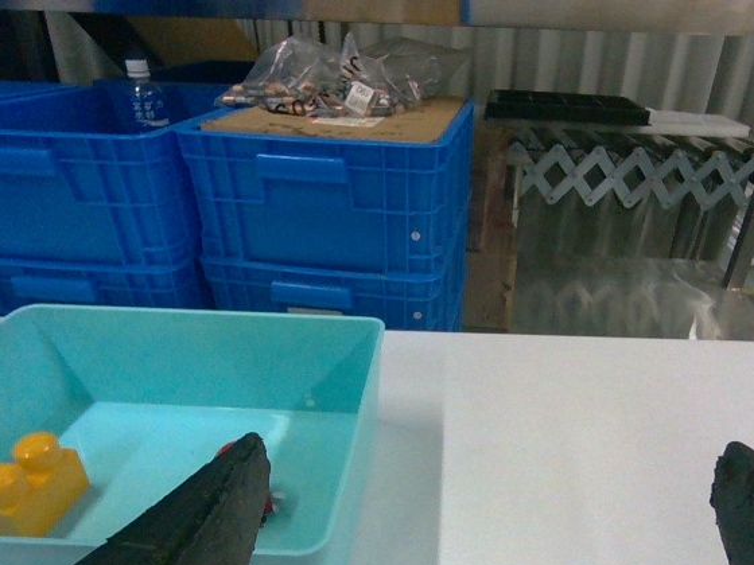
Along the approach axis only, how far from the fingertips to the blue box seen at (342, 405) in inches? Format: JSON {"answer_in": 12.5}
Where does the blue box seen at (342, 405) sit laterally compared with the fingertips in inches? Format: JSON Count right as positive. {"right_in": -3.9}
